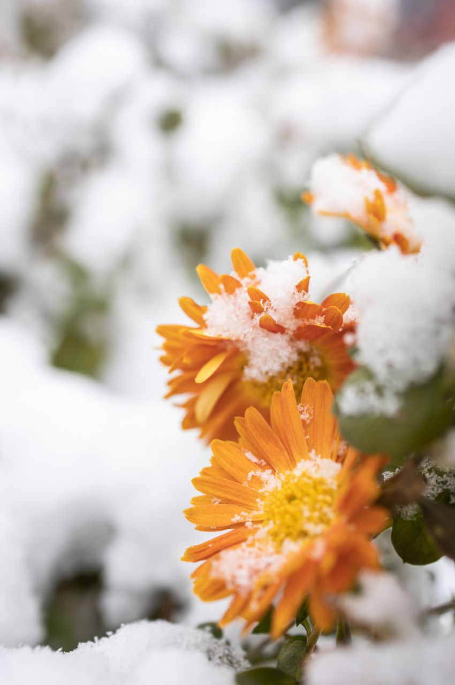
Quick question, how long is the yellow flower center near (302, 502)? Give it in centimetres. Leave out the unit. 1.9
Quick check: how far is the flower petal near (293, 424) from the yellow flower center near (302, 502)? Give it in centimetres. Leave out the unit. 1.5
